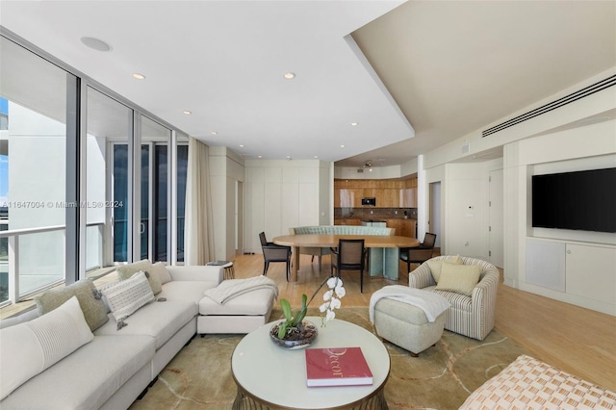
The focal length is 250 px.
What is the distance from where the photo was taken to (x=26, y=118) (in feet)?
7.81

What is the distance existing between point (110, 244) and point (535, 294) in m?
6.41

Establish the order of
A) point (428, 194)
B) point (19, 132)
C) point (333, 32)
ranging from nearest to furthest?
point (333, 32) < point (19, 132) < point (428, 194)

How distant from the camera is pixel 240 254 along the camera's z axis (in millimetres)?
7422

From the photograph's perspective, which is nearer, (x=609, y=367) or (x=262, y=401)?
(x=262, y=401)

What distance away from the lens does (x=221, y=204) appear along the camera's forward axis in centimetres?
607

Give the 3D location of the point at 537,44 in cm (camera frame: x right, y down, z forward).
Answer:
(222, -155, 245)

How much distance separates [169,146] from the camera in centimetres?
478

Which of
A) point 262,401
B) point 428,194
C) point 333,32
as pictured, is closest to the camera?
point 262,401

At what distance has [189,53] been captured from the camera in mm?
2240

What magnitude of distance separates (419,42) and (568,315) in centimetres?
391

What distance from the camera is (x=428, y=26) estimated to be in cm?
220

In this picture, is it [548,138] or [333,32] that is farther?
[548,138]

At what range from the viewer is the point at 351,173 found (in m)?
9.85

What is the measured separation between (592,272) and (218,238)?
21.6 ft

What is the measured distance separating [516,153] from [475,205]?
2.02 meters

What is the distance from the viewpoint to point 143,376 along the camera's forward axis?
1863 millimetres

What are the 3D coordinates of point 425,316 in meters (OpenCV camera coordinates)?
(1.07, 1.01, 2.31)

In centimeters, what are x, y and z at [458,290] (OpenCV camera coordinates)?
(171, 96, 288)

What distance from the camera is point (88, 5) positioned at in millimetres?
1692

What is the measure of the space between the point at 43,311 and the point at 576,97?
585 centimetres

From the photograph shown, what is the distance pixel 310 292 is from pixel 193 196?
9.86 feet

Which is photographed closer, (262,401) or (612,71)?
(262,401)
